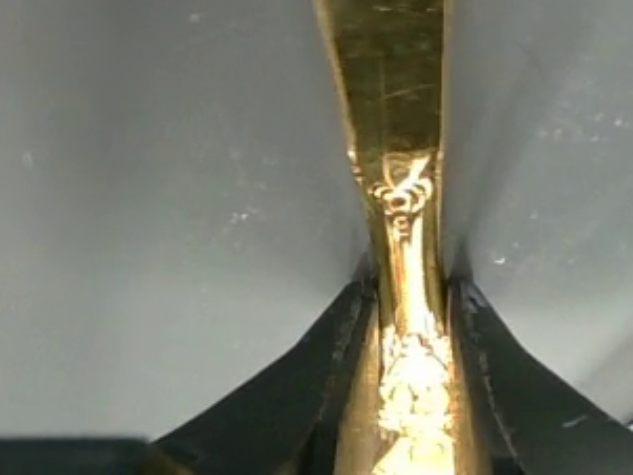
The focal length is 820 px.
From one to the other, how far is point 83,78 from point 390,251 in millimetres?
53

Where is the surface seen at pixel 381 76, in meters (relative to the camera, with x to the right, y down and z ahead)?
(0.009, -0.021, 0.108)

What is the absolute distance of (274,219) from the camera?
135 millimetres

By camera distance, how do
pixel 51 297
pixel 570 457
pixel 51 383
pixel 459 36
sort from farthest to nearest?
pixel 51 383 → pixel 51 297 → pixel 459 36 → pixel 570 457

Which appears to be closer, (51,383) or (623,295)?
(623,295)

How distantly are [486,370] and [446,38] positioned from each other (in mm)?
42

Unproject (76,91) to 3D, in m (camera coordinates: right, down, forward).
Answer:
(-0.034, -0.021, 0.119)

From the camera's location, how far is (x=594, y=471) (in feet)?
0.127

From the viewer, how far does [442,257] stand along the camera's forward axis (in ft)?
0.449

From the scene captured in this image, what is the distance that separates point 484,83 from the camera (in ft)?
0.362

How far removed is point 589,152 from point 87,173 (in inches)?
3.03

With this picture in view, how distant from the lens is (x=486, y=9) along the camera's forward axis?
102 mm

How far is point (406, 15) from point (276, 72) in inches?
0.84

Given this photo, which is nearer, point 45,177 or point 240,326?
point 45,177

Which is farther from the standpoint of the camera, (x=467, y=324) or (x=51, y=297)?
(x=51, y=297)

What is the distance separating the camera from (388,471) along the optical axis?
0.177 metres

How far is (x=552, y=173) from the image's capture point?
0.121 metres

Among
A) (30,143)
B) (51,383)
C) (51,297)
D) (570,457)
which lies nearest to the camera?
(570,457)

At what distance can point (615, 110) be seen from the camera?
111 mm

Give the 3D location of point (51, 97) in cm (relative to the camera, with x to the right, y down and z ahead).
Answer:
(-3.7, -2.0, 12.0)

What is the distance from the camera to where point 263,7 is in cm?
10.5

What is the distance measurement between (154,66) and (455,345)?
0.060 meters
